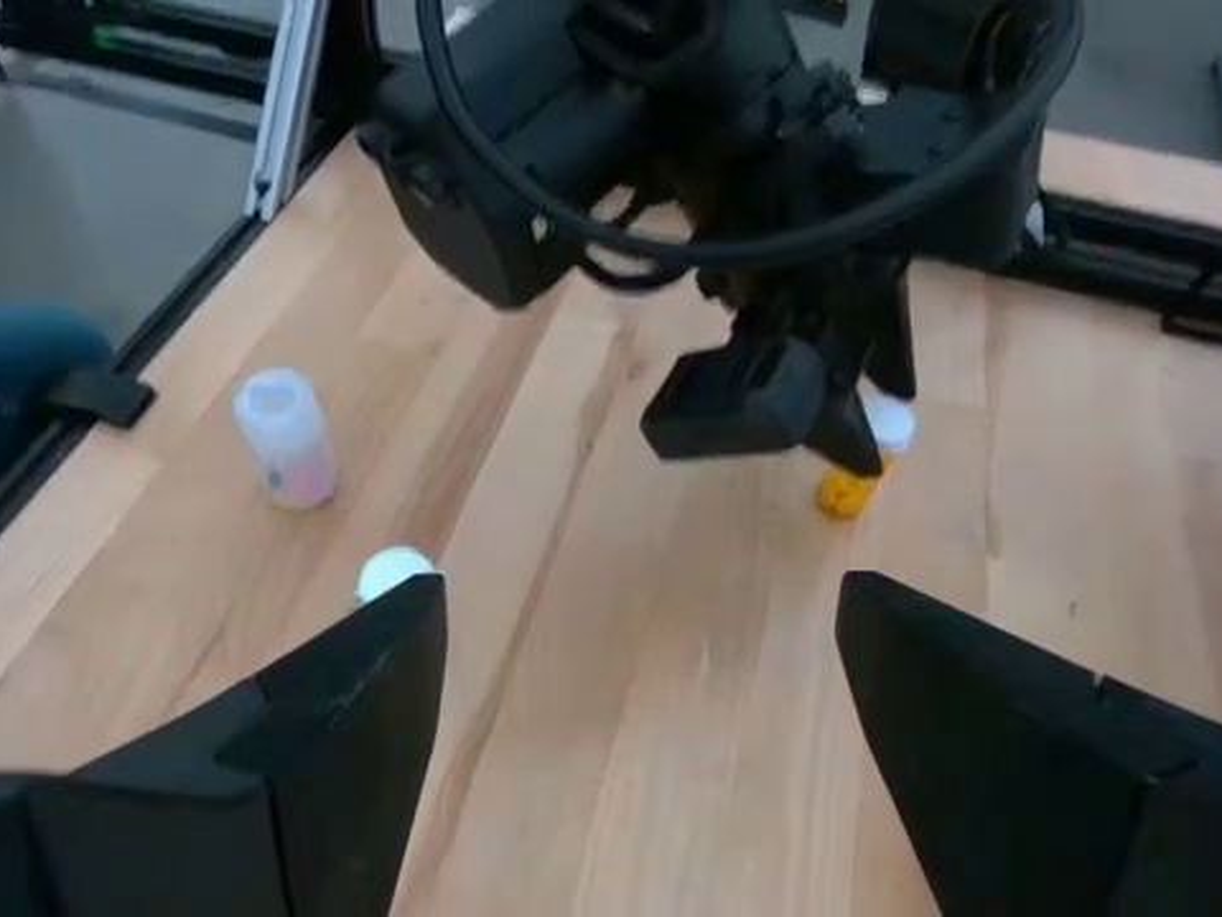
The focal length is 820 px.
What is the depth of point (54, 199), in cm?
185.0
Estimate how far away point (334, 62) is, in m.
0.518
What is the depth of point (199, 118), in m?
2.078
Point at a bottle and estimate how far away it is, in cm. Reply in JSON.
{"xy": [278, 408], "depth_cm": 32.8}
